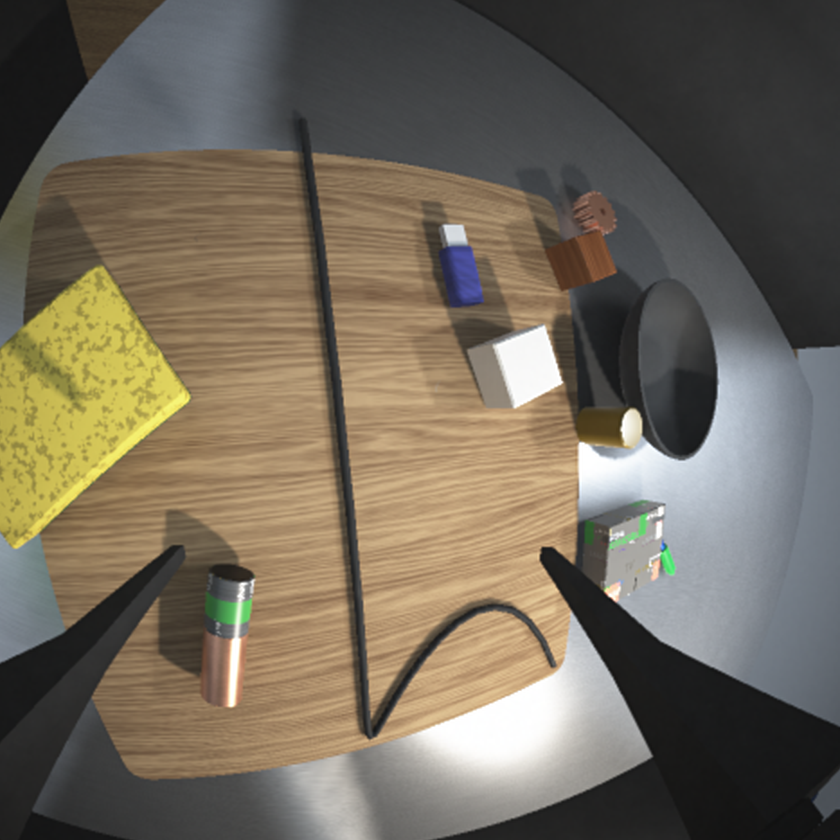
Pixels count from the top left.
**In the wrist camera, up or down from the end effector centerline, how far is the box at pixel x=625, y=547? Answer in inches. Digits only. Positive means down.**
+2.8

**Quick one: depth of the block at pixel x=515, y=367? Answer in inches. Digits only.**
7.8

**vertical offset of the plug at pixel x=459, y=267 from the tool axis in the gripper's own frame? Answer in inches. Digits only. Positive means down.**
-3.9

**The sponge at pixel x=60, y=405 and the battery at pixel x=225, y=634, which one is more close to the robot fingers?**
battery

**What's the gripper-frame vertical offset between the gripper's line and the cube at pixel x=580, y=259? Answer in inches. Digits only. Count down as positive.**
-4.4

